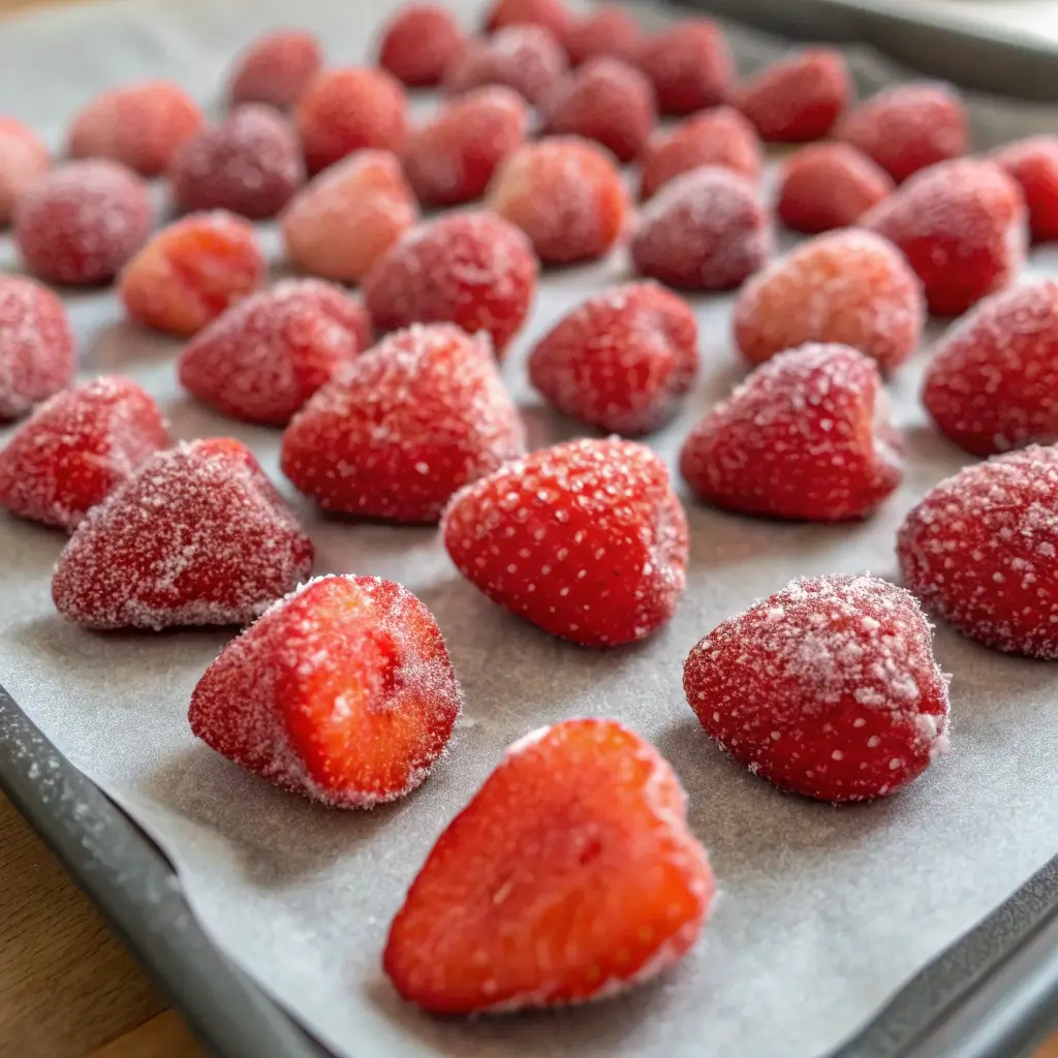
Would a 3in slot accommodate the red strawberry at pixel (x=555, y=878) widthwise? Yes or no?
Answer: Yes
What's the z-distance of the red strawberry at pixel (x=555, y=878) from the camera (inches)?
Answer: Roughly 7.0in.
